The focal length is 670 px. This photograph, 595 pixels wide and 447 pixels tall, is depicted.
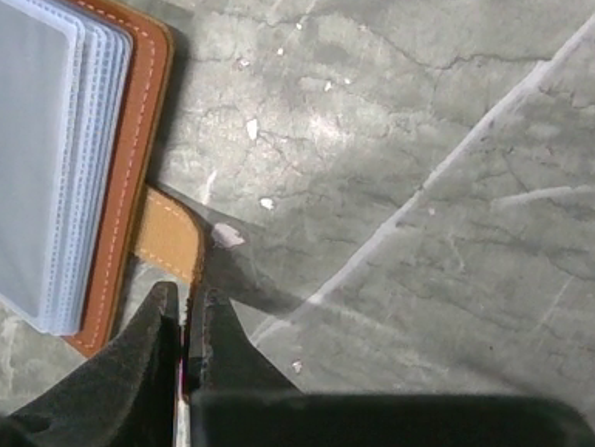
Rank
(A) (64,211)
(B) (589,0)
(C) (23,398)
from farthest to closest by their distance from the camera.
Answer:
(C) (23,398), (A) (64,211), (B) (589,0)

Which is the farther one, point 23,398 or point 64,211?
point 23,398

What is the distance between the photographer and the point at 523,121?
12.9cm

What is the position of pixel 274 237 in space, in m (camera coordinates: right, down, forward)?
(-0.006, 0.003, 0.161)

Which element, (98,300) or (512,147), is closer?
(512,147)

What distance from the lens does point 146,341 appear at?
105mm

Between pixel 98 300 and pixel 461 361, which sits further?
pixel 98 300

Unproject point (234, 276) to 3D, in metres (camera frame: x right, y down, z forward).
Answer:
(-0.017, 0.013, 0.170)

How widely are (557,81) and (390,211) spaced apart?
41 mm

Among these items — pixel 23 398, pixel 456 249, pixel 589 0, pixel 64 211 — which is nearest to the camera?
pixel 589 0

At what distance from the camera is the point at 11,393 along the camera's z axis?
0.232 meters

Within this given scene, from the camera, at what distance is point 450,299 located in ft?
0.486

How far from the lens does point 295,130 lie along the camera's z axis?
14.9 centimetres

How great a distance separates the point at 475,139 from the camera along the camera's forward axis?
13.4 centimetres

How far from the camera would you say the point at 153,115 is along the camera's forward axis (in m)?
0.155

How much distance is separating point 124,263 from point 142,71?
55 millimetres

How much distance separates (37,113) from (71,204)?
0.024 meters

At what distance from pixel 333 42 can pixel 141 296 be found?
9.1 cm

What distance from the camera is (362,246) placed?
152 mm

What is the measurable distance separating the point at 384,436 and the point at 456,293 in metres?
0.118

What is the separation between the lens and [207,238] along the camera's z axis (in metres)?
0.169

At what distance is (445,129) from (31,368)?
6.39 inches

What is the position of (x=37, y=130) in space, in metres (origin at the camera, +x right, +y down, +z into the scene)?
(-0.065, -0.023, 0.162)
